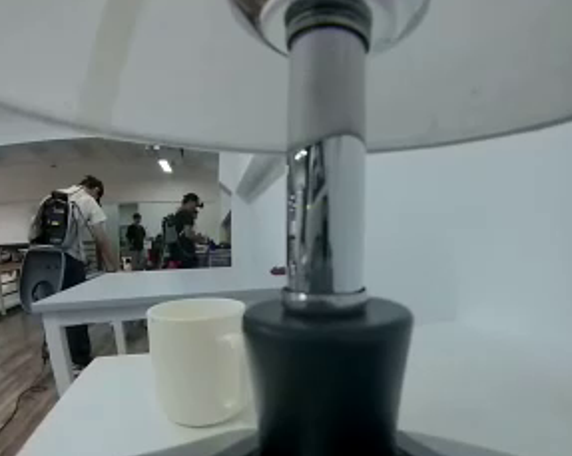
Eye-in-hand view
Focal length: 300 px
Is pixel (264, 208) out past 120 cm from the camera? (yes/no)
yes
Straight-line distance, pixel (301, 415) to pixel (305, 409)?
0.2 cm
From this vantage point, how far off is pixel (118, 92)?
12.0 cm
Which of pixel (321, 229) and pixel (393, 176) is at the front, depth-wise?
pixel (321, 229)
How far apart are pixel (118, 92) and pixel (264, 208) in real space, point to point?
225.6 cm
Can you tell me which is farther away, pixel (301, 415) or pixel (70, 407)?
pixel (70, 407)
